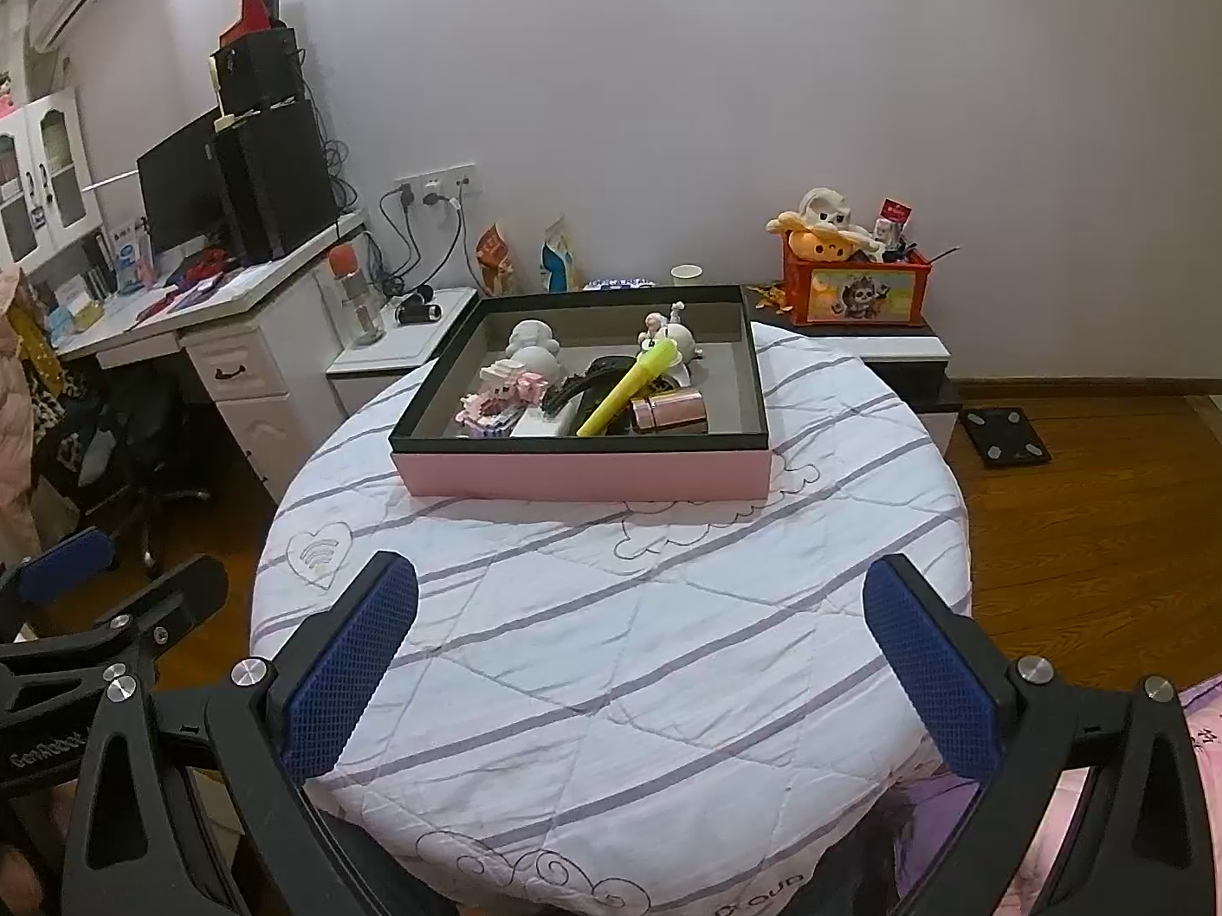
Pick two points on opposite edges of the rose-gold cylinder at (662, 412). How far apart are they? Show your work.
True size ≈ 5.5 cm
Edges: (633, 415), (705, 409)
Apparent size = √((705 − 633)² + (415 − 409)²) = 72 px
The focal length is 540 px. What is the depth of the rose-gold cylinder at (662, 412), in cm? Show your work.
Depth = focal length × true size / apparent size = 540 × 5.5 / 72 = 41.2 cm
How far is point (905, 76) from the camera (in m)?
1.011
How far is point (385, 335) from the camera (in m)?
1.260
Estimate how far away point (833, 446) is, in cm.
40.5
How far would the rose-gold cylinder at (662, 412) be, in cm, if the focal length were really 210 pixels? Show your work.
Depth = focal length × true size / apparent size = 210 × 5.5 / 72 = 16.0 cm
